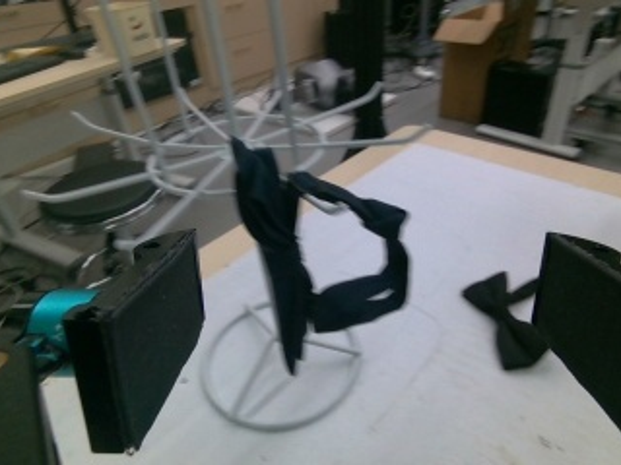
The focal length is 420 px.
I'm trying to figure out how much farther back the spot at column 346, row 233 is than the spot at column 84, row 434. Any idea? Roughly is fine. Tell me briefly. Answer: The spot at column 346, row 233 is farther by 18 cm.
Which of the spot at column 544, row 388 or the spot at column 497, row 229 is the shorter distance from the camera? Tell me briefly. Answer: the spot at column 544, row 388
distance camera the spot at column 195, row 74
Roughly is fine. Tell me briefly. Answer: Estimated at 270 cm.
I want to know how far the spot at column 334, row 268 is from the camera. Roughly is fine. Tell me briefly. Answer: Maybe 46 cm.
Checking: how far is the spot at column 196, row 212 from my camera right now? Roughly is fine. Tell me briefly. Answer: That's 187 cm.
Checking: how far is the spot at column 334, row 268 from the spot at column 346, row 233? Roughly is fine. Tell me briefly. Answer: I get 7 cm.
